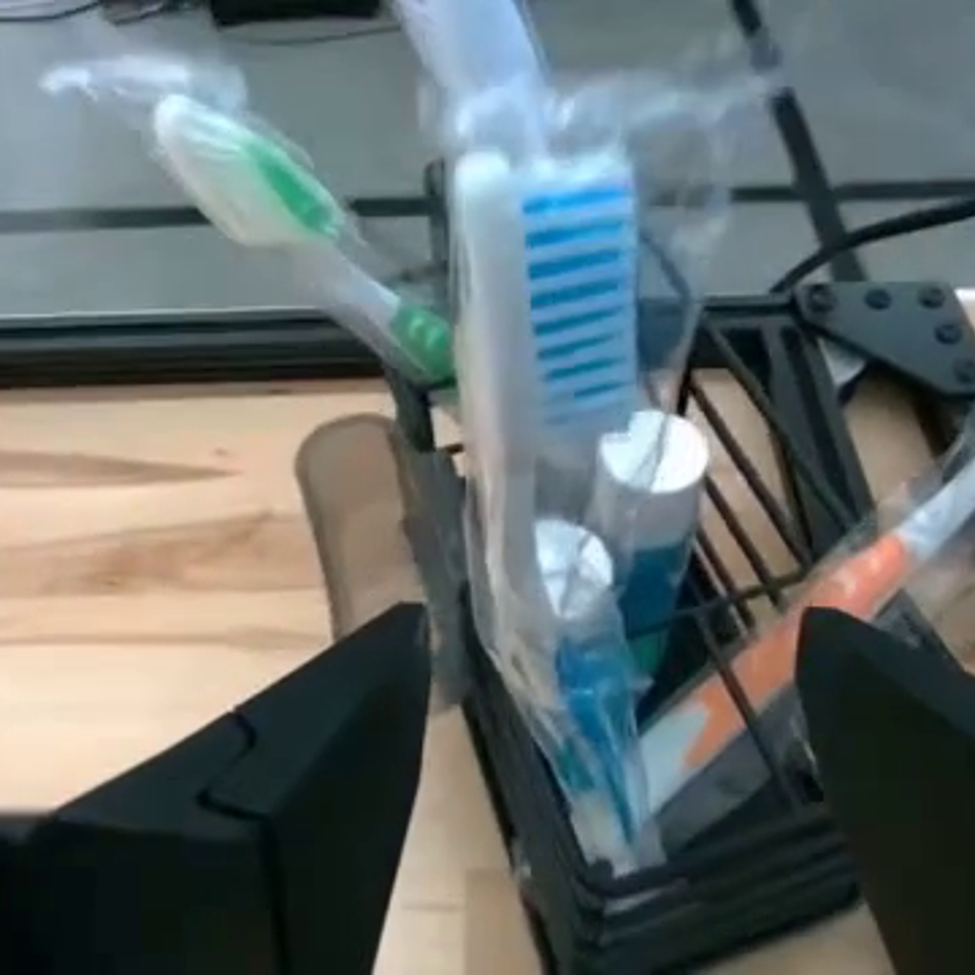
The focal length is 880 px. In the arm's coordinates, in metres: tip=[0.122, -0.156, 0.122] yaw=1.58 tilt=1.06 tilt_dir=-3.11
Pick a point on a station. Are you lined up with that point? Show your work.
Station: pixel (708, 811)
Spot straight below the gripper: (603, 834)
Offset right in the image ~ 0.020 m
Offset up in the image ~ 0.004 m
Image right, in the arm's axes = (cos(yaw), sin(yaw)) = (cos(1.58), sin(1.58)) = (-0.009, 1.000)
Image up, in the arm's axes = (-sin(yaw), cos(yaw)) = (-1.000, -0.009)
Move = offset right * image right + offset up * image up = 0.020 * (-0.009, 1.000) + 0.004 * (-1.000, -0.009) = (-0.004, 0.020) m
New position = tip + move = (0.122, -0.156) + (-0.004, 0.020) = (0.118, -0.136) m
Distance to move = sqrt((-0.004)**2 + 0.020**2) = 0.02040 m
Lined up (within 0.02 m)? 0.02040 >= 0.02, so no
